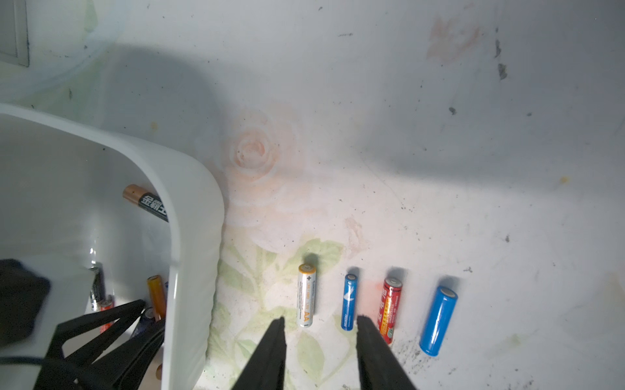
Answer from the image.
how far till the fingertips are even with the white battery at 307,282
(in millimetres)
About 66 millimetres.

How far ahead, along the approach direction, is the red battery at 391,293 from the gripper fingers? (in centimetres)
About 5.6 centimetres.

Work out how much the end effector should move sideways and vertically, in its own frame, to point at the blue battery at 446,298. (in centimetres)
Right by 9.5 centimetres, down by 4.2 centimetres.

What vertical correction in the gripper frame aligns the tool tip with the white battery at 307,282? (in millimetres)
Down by 44 millimetres.

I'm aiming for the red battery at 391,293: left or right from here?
Right.

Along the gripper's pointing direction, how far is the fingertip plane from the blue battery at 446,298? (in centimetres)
About 5.1 centimetres.

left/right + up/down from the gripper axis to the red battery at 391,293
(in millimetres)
Right by 57 millimetres, down by 44 millimetres.

